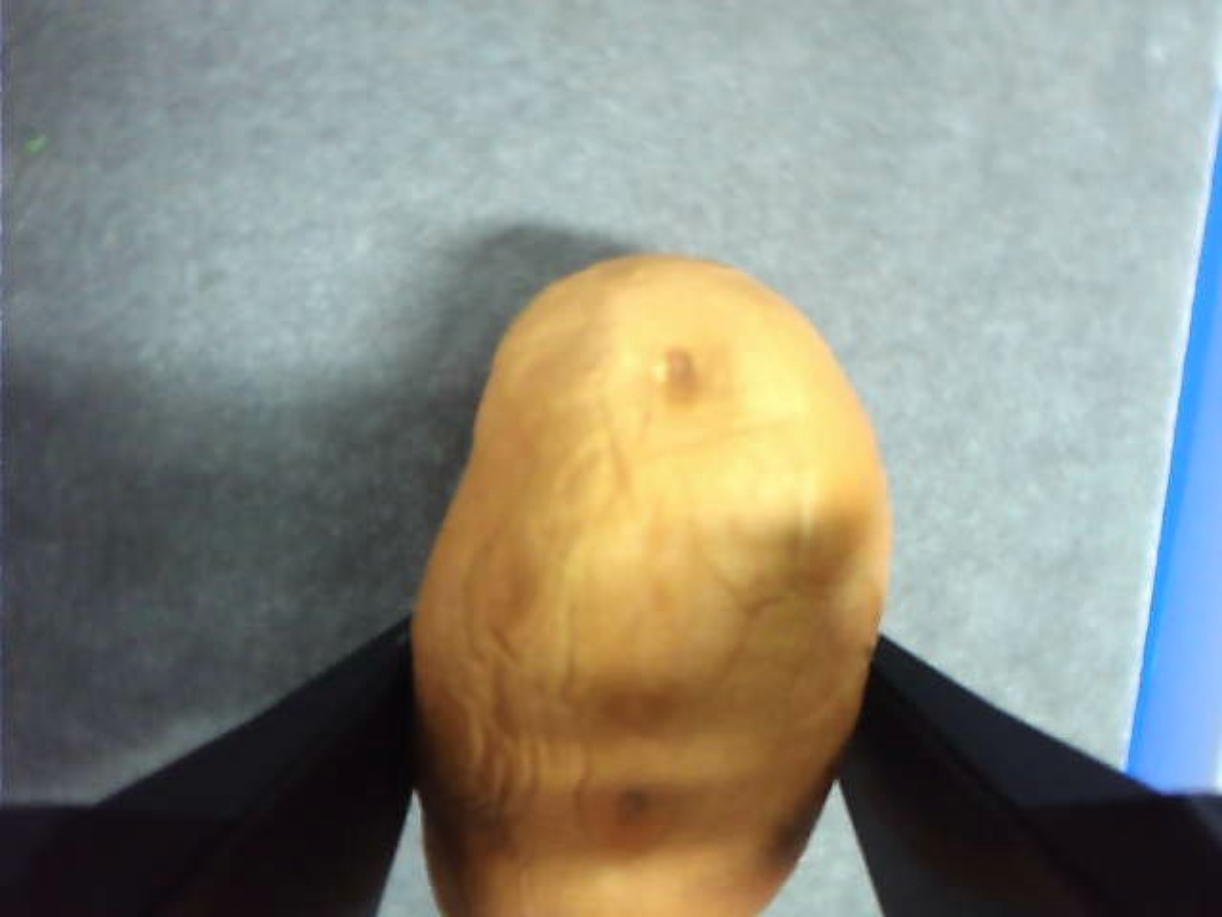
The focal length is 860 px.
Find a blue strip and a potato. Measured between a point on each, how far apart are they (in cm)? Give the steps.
Blue strip: pixel (1180, 518), depth ~ 16.7 cm
Potato: pixel (648, 574), depth ~ 8.2 cm
Offset in the image plane ~ 10.4 cm
Depth offset = 16.7 - 8.2 = 8.5 cm
Straight-line distance = sqrt(offset in the image plane**2 + depth offset**2) = sqrt(10.4**2 + 8.5**2) = 13.4 cm
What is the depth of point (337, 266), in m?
0.131
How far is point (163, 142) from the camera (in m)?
0.124
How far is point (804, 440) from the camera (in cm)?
8.7
